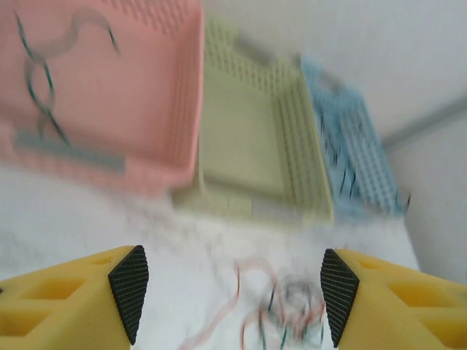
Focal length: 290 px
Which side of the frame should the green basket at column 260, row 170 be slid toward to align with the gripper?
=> left
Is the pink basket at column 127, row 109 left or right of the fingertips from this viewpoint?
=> left
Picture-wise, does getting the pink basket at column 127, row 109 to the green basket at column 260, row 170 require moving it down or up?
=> down
